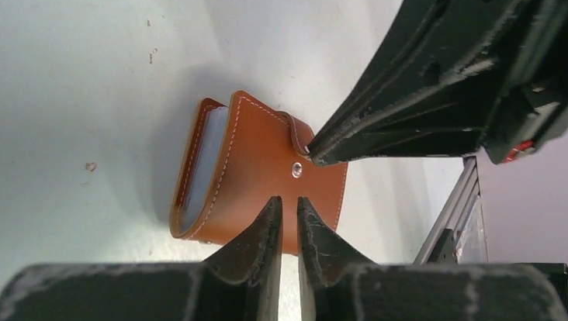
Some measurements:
Input: What's the 3D distance point (x=143, y=116) to point (x=67, y=150)?
A: 35 mm
B: 305 mm
C: 148 mm
D: 72 mm
Output: A
Input: Camera-to-point (x=143, y=116) range?
A: 155 mm
B: 93 mm
Output: A
Input: For point (x=67, y=150) and point (x=472, y=187), whose distance to the camera is larger?
A: point (x=472, y=187)
B: point (x=67, y=150)
Output: A
Input: What is the true 3D distance from point (x=378, y=77) to point (x=22, y=37)?
A: 135 mm
B: 63 mm
Output: A
Input: distance from camera to point (x=170, y=192)?
A: 277 mm
B: 163 mm
C: 96 mm
Output: B
